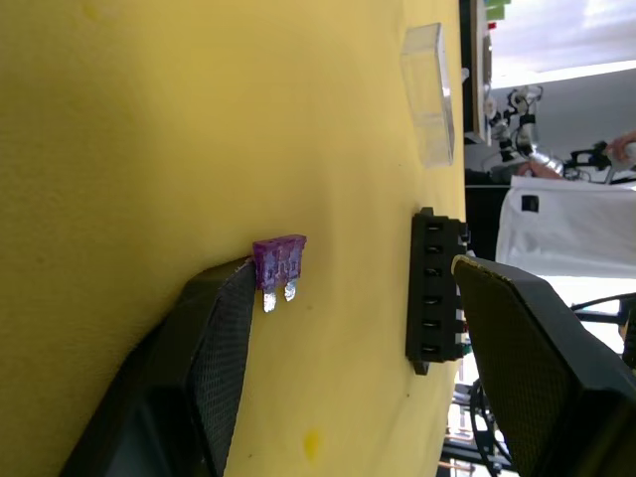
**Which one's nearer, the point at 410,40 or the point at 258,279? Tell me briefly.**
The point at 258,279 is closer.

**Of the two, the point at 290,185 and the point at 525,448, which one is farther back? Tell me briefly.**
The point at 290,185 is deeper.

**Find the depth of the point at 442,240. Tell me briefly.**
It's 9.6 inches away.

**Between the point at 354,170 and the point at 324,439, what's closest to the camera? Tell me briefly.**
the point at 324,439

